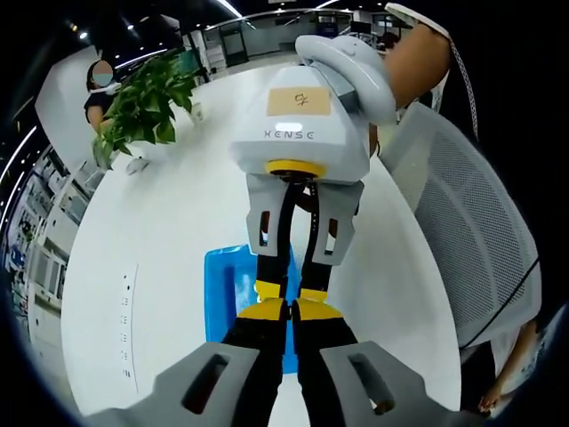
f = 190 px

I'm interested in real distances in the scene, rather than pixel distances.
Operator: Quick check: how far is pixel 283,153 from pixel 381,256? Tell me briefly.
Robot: The straight-line distance between pixel 283,153 and pixel 381,256 is 25.1 centimetres.
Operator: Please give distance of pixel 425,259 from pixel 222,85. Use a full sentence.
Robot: Taking depth into account, pixel 425,259 and pixel 222,85 are 144.0 centimetres apart.
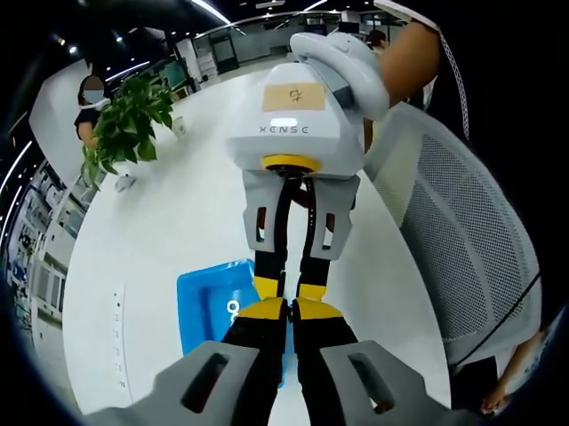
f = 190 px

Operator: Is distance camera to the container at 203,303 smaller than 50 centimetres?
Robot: yes
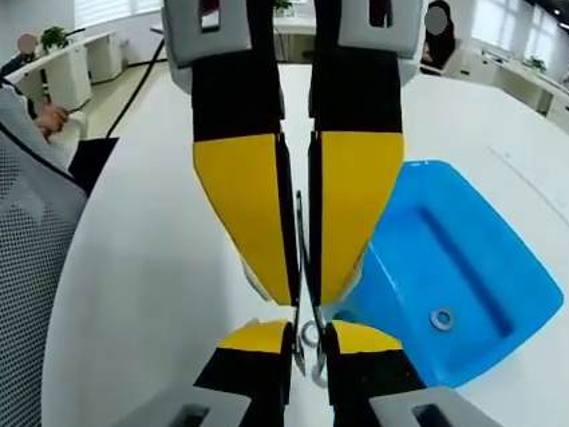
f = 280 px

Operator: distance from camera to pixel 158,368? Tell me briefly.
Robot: The camera is separated from pixel 158,368 by 14.2 centimetres.
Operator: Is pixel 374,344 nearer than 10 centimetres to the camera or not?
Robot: yes
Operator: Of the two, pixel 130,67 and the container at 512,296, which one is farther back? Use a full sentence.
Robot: Between pixel 130,67 and the container at 512,296, the object deeper in the scene is pixel 130,67.
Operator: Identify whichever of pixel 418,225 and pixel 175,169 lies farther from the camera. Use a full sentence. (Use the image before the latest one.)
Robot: Of pixel 418,225 and pixel 175,169, the more remote from the camera is pixel 175,169.
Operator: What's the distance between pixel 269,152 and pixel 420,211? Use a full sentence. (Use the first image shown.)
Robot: In the real scene, pixel 269,152 and pixel 420,211 are separated by 38.3 centimetres, point to point.
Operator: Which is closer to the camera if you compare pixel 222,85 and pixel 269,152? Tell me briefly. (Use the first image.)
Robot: Depth-wise, of pixel 222,85 and pixel 269,152, the nearer is pixel 269,152.
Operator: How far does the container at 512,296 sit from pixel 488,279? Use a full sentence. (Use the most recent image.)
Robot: The distance separating pixel 488,279 and the container at 512,296 is roughly 2.8 centimetres.
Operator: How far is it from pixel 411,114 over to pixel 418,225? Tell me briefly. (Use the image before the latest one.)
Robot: The estimated distance from pixel 418,225 to pixel 411,114 is 19.9 centimetres.
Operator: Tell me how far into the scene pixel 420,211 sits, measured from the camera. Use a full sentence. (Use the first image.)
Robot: As far as I can tell, pixel 420,211 is 32.6 centimetres from the camera.
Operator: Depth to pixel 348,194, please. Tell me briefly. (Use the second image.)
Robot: The depth at pixel 348,194 is 12.9 centimetres.
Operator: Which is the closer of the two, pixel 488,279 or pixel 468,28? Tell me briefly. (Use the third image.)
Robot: Depth-wise, of pixel 488,279 and pixel 468,28, the nearer is pixel 488,279.
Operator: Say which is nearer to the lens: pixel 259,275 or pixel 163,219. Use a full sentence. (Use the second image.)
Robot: Comparing how far pixel 259,275 and pixel 163,219 are from the camera, the nearer is pixel 259,275.
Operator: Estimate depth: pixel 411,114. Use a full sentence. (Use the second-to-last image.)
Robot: From where the picture was taken, pixel 411,114 is about 24.2 centimetres away.
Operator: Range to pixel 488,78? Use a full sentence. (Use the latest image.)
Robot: The estimated depth of pixel 488,78 from the camera is 214.3 centimetres.
